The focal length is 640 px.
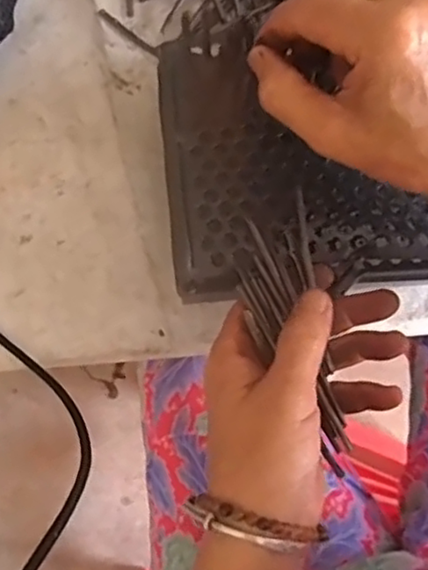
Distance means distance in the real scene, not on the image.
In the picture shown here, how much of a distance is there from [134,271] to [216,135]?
10.6 centimetres

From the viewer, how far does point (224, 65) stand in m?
0.36

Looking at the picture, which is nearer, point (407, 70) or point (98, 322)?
point (407, 70)

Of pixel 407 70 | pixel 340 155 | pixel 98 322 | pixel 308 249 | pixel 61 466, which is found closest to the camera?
pixel 407 70

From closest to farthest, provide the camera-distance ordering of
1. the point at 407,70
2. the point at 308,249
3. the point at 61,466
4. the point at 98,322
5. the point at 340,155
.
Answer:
the point at 407,70, the point at 340,155, the point at 308,249, the point at 98,322, the point at 61,466

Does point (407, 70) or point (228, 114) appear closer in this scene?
point (407, 70)

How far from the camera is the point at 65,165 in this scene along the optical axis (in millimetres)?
418

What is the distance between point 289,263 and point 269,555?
0.14 metres

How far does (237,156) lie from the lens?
350 mm

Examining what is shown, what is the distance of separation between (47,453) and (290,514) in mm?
728

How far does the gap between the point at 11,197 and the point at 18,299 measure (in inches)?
2.75

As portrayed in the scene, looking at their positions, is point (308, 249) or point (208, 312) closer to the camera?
point (308, 249)

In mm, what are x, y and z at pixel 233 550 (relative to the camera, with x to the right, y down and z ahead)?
(7, 113, 278)

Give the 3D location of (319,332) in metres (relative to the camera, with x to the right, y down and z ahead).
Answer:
(0.048, 0.022, 0.311)

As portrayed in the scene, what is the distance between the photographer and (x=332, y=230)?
34.1 centimetres

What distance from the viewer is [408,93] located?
25.8 centimetres

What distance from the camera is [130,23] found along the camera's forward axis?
44.0 centimetres

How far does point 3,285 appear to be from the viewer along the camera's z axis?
0.40m

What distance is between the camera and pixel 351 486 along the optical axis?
494 mm

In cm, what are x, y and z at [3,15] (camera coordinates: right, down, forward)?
(-13.4, -17.1, 39.2)

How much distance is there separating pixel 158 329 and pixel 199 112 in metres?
0.14

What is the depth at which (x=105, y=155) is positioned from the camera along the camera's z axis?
1.375 feet

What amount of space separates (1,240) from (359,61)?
10.00 inches
